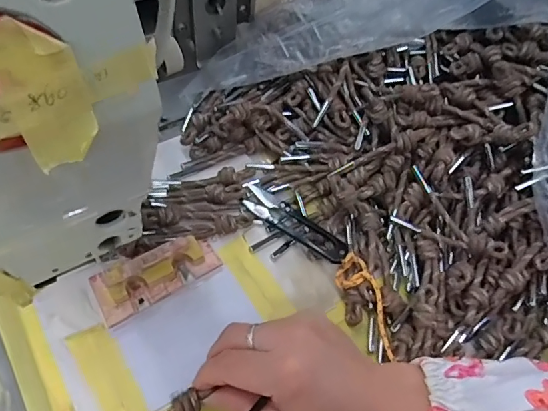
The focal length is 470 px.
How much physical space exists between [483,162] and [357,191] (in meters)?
0.108

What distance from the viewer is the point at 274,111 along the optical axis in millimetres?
392

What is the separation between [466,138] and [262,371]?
239 millimetres

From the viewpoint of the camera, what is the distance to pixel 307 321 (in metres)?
0.278

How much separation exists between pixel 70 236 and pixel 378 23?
27.8cm

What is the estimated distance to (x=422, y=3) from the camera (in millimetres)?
335

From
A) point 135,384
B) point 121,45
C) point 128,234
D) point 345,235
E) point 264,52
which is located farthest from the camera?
point 264,52

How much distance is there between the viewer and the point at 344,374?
0.861 ft

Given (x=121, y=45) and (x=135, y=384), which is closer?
(x=121, y=45)

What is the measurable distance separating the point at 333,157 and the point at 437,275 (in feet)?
0.402

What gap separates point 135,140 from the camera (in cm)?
18.8

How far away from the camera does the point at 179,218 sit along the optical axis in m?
0.355

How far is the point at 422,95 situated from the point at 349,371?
0.747 ft

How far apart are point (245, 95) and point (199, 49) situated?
0.070 meters

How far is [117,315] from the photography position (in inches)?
12.50

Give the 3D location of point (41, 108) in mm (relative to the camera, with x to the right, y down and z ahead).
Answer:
(-76, -32, 153)

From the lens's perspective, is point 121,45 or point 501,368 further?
point 501,368

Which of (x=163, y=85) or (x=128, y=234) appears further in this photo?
(x=163, y=85)

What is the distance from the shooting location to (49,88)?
0.496 ft

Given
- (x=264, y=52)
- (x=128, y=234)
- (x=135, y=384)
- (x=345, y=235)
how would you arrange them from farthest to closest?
(x=264, y=52) → (x=345, y=235) → (x=135, y=384) → (x=128, y=234)

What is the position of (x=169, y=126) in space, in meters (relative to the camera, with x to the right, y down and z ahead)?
(-0.093, -0.070, 0.415)

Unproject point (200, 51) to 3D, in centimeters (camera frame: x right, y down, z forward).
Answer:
(-7.0, -14.7, 44.6)

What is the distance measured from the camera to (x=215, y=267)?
1.137ft
